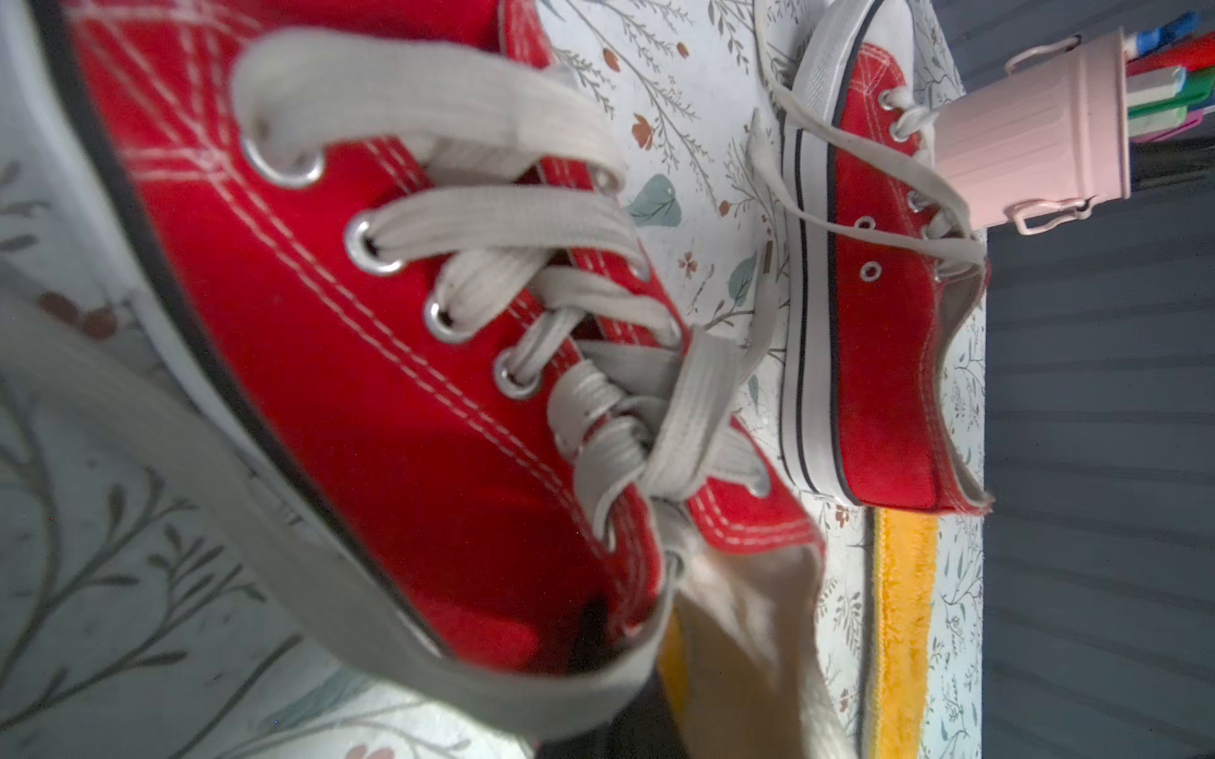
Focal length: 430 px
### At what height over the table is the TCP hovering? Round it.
Around 4 cm

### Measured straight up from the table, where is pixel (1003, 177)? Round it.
Around 6 cm

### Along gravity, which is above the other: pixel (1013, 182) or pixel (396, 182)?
Pixel (1013, 182)

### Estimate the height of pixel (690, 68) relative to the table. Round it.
Around 0 cm

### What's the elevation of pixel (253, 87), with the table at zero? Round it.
Around 4 cm

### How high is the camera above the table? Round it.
Around 11 cm

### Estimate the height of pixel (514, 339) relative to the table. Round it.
Around 4 cm

